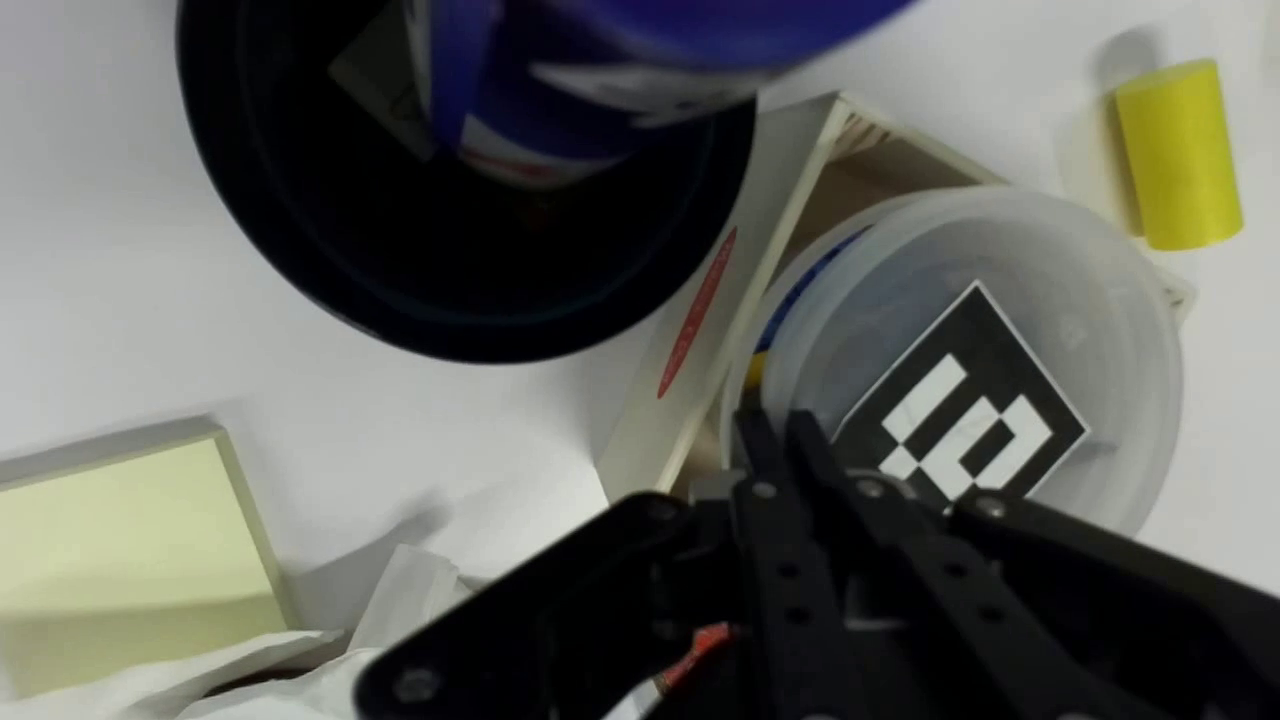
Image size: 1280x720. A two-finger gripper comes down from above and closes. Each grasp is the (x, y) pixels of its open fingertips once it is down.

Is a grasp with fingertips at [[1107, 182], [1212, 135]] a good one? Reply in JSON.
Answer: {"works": true}

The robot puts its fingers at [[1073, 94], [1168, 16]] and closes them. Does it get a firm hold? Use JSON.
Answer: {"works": false, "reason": "misses"}

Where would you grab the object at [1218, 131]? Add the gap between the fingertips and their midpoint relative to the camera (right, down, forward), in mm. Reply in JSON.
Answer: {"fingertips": [[1077, 211], [1233, 62]], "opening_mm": 77, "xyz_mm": [184, -83, 265]}

